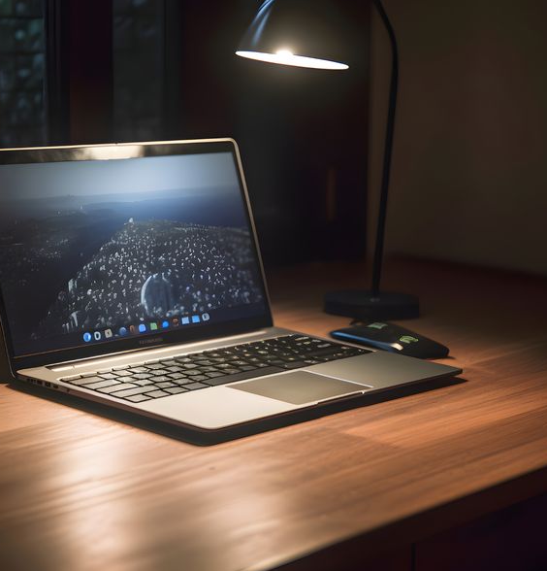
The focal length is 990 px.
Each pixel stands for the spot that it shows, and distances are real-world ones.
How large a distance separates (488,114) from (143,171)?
919 mm

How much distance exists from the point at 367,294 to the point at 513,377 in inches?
17.2

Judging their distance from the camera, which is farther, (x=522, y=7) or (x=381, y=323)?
(x=522, y=7)

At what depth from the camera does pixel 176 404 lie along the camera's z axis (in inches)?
38.9

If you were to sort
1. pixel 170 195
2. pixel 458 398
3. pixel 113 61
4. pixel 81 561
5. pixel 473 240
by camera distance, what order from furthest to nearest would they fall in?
pixel 473 240 → pixel 113 61 → pixel 170 195 → pixel 458 398 → pixel 81 561

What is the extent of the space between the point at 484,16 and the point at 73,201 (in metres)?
1.07

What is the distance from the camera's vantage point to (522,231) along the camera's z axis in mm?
1942

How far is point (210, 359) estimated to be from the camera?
116 centimetres

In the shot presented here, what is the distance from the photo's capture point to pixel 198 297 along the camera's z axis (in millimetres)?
1289

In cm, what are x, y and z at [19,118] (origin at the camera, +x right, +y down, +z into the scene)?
(-41, -27, 160)

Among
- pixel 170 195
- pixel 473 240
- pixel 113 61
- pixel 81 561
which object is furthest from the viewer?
pixel 473 240

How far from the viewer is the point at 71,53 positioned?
1.62 metres

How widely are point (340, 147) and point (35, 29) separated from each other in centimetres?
72

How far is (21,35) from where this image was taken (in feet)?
5.14

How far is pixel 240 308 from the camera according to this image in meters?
1.33

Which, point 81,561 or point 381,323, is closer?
point 81,561

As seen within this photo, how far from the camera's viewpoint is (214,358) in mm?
1162

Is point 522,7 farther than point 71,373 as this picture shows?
Yes

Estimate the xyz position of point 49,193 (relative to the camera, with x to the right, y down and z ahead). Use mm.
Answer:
(-269, -110, 1188)

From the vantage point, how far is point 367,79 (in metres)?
2.09

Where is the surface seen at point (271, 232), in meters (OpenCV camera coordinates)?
(0.00, -0.11, 1.99)

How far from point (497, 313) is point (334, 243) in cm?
58

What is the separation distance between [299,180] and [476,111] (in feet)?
1.26
